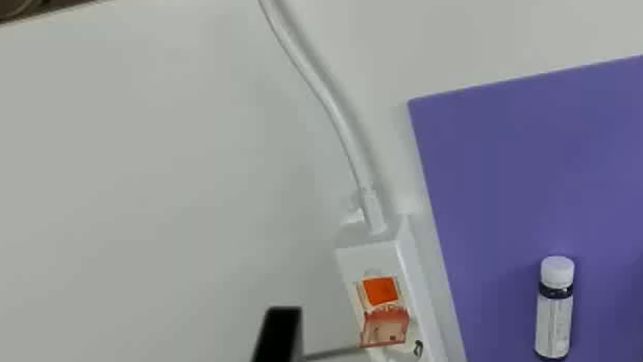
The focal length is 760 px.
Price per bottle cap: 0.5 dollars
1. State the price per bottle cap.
The price per bottle cap is 0.5 dollars.
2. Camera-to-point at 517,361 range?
567 mm
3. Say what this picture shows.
It shows a white power strip with a cable on a pale surface, next to a purple mat holding a small bottle with a white cap.
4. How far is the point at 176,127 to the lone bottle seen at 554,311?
294 mm
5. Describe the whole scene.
A white power strip with an orange-red switch and a thick white cable lies on a pale surface. To its right is a purple mat with a small white-capped bottle on it. A blurry dark object shows at the bottom edge.
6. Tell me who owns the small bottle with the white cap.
The photo doesn't show who owns the bottle, so I can't tell.
